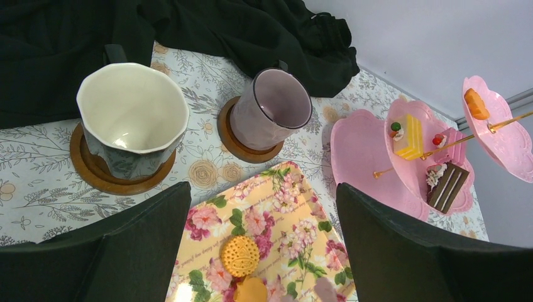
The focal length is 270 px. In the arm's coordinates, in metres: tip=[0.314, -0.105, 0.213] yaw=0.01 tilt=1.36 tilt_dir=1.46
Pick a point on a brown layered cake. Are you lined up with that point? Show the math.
Brown layered cake: at (447, 174)
Where the gripper would land if lowered vertically: (179, 237)
Offset right in the image: about 0.338 m
Offset up in the image: about 0.095 m
Image right, in the arm's axes = (cos(yaw), sin(yaw)) = (cos(0.01), sin(0.01)) = (1.000, 0.010)
Image up, in the arm's axes = (-sin(yaw), cos(yaw)) = (-0.010, 1.000)
Move = offset right * image right + offset up * image up = 0.338 * (1.000, 0.010) + 0.095 * (-0.010, 1.000) = (0.337, 0.098) m
New position = tip + move = (0.314, -0.105) + (0.337, 0.098) = (0.651, -0.007) m
Distance to move = sqrt(0.337^2 + 0.098^2) = 0.351 m
Lined up (within 0.02 m)? 0.351 >= 0.02, so no
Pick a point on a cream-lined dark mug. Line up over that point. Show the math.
Cream-lined dark mug: at (132, 104)
Where the gripper would land if lowered vertically: (179, 237)
Offset right in the image: about -0.079 m
Offset up in the image: about 0.117 m
Image right, in the arm's axes = (cos(yaw), sin(yaw)) = (cos(0.01), sin(0.01)) = (1.000, 0.010)
Image up, in the arm's axes = (-sin(yaw), cos(yaw)) = (-0.010, 1.000)
Move = offset right * image right + offset up * image up = -0.079 * (1.000, 0.010) + 0.117 * (-0.010, 1.000) = (-0.080, 0.116) m
New position = tip + move = (0.314, -0.105) + (-0.080, 0.116) = (0.234, 0.011) m
Distance to move = sqrt((-0.080)^2 + 0.116^2) = 0.141 m
Already lined up (within 0.02 m)? 0.141 >= 0.02, so no
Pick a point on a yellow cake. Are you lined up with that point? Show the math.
Yellow cake: at (408, 147)
Where the gripper would land if lowered vertically: (179, 237)
Offset right in the image: about 0.282 m
Offset up in the image: about 0.132 m
Image right, in the arm's axes = (cos(yaw), sin(yaw)) = (cos(0.01), sin(0.01)) = (1.000, 0.010)
Image up, in the arm's axes = (-sin(yaw), cos(yaw)) = (-0.010, 1.000)
Move = offset right * image right + offset up * image up = 0.282 * (1.000, 0.010) + 0.132 * (-0.010, 1.000) = (0.281, 0.135) m
New position = tip + move = (0.314, -0.105) + (0.281, 0.135) = (0.595, 0.030) m
Distance to move = sqrt(0.281^2 + 0.135^2) = 0.312 m
Lined up (within 0.02 m)? 0.312 >= 0.02, so no
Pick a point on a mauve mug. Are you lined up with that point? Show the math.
Mauve mug: at (273, 108)
Where the gripper would land if lowered vertically: (179, 237)
Offset right in the image: about 0.104 m
Offset up in the image: about 0.192 m
Image right, in the arm's axes = (cos(yaw), sin(yaw)) = (cos(0.01), sin(0.01)) = (1.000, 0.010)
Image up, in the arm's axes = (-sin(yaw), cos(yaw)) = (-0.010, 1.000)
Move = offset right * image right + offset up * image up = 0.104 * (1.000, 0.010) + 0.192 * (-0.010, 1.000) = (0.102, 0.193) m
New position = tip + move = (0.314, -0.105) + (0.102, 0.193) = (0.416, 0.088) m
Distance to move = sqrt(0.102^2 + 0.193^2) = 0.218 m
Lined up (within 0.02 m)? 0.218 >= 0.02, so no
